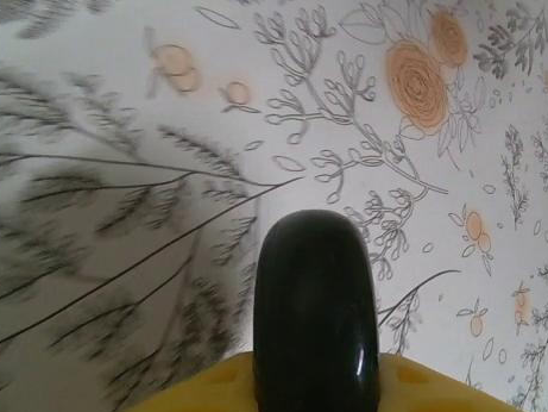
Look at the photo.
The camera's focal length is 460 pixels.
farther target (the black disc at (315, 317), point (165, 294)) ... Point (165, 294).
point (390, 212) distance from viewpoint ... 17 cm.
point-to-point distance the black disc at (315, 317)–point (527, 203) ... 20 cm.
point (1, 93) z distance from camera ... 10 cm.
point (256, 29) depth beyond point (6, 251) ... 5 cm.
